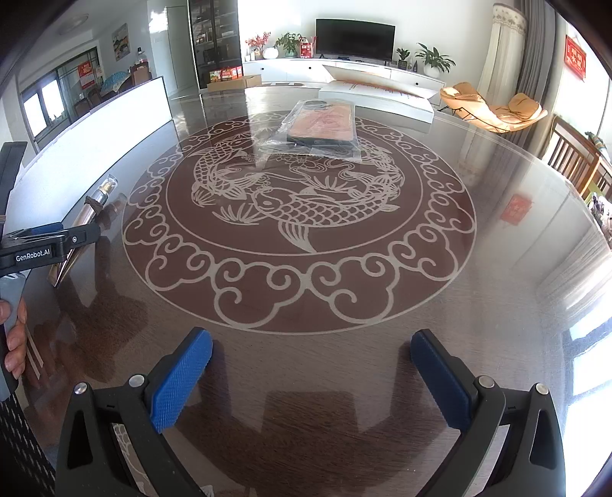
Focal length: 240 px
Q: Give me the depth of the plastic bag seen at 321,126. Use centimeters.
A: Its depth is about 24.0 centimeters.
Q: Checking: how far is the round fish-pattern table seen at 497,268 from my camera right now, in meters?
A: The camera is 0.141 meters from the round fish-pattern table seen at 497,268.
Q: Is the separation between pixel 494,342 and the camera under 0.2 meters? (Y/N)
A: Y.
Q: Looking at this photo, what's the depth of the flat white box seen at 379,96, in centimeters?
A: It's about 31.9 centimeters away.
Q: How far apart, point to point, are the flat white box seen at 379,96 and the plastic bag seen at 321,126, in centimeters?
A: roughly 18.4 centimeters
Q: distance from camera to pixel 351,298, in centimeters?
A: About 13.0 centimeters from the camera.
